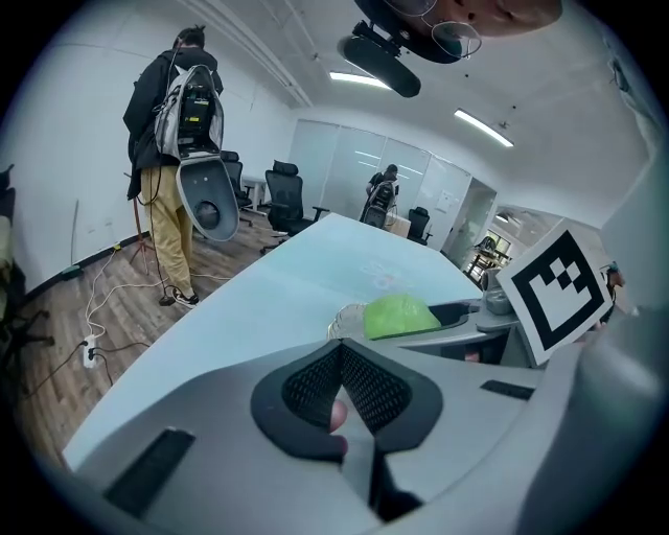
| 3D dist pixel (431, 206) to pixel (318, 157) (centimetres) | 272 |
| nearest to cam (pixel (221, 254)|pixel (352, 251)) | pixel (352, 251) |
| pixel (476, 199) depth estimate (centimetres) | 324 |
